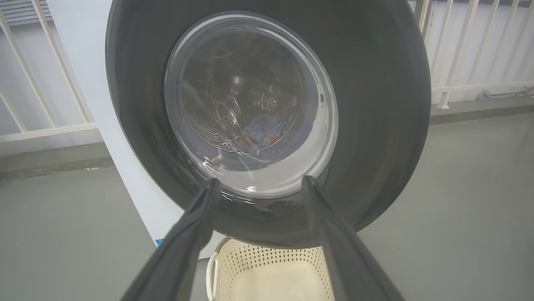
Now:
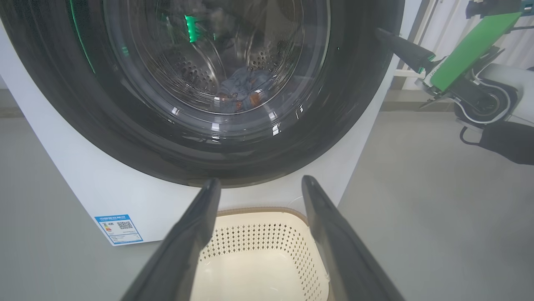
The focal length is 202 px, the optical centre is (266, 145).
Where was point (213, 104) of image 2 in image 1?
[237, 145]
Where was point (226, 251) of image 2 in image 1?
[257, 264]
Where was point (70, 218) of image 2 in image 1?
[129, 246]
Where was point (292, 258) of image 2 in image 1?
[314, 267]
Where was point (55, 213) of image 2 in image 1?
[117, 243]
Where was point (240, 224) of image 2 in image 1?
hidden
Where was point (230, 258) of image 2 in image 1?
[262, 271]
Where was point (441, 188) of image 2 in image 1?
[454, 196]
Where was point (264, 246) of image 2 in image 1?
[289, 258]
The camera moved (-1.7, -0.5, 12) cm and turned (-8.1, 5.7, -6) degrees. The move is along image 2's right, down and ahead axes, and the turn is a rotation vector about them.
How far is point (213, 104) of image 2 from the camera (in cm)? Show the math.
In image 1: (237, 145)
Lens distortion: small
Corrected for the turn = (237, 145) rotated by (8.1, -5.7, 6) degrees = (217, 112)
Parallax in y = 112 - 104 = 8 px, too small to triangulate
Depth by eye: about 35.0 cm
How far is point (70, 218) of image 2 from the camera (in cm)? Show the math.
In image 1: (129, 246)
Lens distortion: too large to triangulate
Depth by eye: about 51.5 cm
